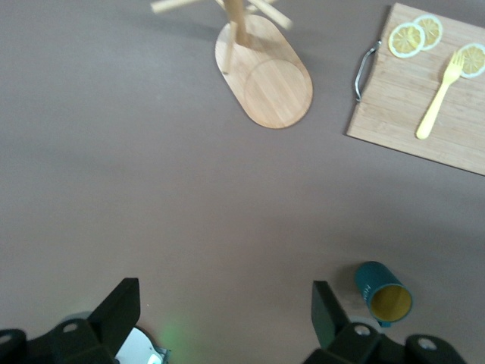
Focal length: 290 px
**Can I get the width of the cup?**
2.9 inches

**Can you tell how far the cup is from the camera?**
23.2 inches

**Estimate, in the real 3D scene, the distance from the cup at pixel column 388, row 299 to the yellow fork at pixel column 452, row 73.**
17.5 inches

